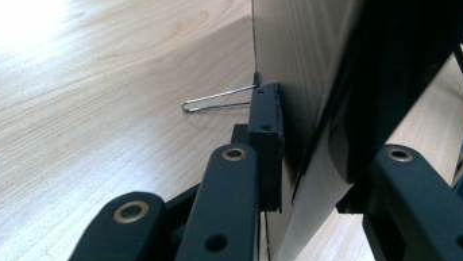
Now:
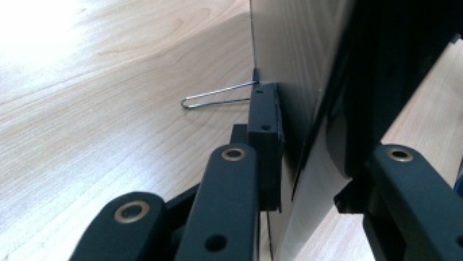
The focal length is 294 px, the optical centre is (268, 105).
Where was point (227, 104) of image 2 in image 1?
[227, 108]
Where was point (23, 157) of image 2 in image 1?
[25, 164]
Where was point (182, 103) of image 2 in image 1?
[183, 107]
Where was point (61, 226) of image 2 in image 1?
[64, 233]
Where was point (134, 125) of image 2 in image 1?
[135, 129]
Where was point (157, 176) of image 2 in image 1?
[159, 181]
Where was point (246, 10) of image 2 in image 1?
[245, 13]
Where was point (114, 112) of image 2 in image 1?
[114, 117]
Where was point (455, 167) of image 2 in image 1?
[452, 165]
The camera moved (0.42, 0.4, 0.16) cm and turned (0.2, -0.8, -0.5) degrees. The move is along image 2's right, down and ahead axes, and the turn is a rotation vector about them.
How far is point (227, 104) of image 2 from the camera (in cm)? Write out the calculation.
Match in image 1: (227, 108)
Lens distortion: small
Corrected for the turn = (227, 108) rotated by (-0.2, 0.8, 0.5) degrees = (231, 109)
Disparity in y = 109 - 104 = 5 px, too small to triangulate
Depth by eye ≈ 28.9 cm
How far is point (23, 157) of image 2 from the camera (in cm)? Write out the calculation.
Match in image 1: (25, 164)
Lens distortion: small
Corrected for the turn = (25, 164) rotated by (-0.2, 0.8, 0.5) degrees = (31, 162)
Disparity in x = 31 - 23 = 8 px, too small to triangulate
Depth by eye ≈ 20.6 cm
